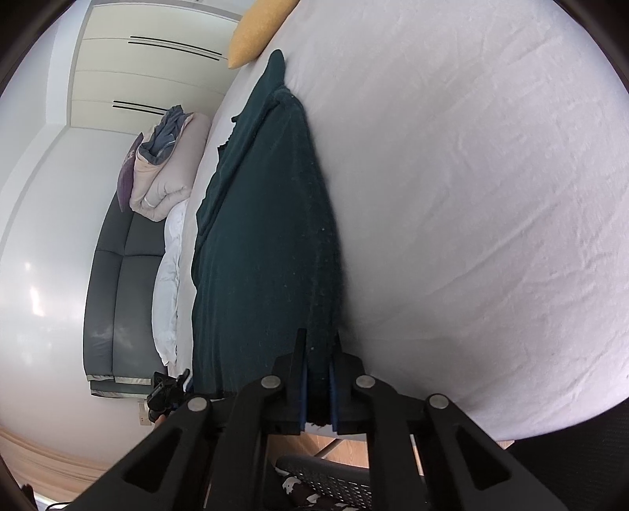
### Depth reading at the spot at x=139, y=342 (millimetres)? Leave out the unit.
1196

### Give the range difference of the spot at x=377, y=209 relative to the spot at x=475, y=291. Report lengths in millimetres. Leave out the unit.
41

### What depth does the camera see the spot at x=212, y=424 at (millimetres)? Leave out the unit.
61

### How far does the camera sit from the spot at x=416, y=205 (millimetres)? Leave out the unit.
89

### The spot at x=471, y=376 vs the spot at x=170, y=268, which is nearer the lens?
spot at x=471, y=376

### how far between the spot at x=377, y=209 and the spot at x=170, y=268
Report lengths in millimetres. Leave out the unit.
1335

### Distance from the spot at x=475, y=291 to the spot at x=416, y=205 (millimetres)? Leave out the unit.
42

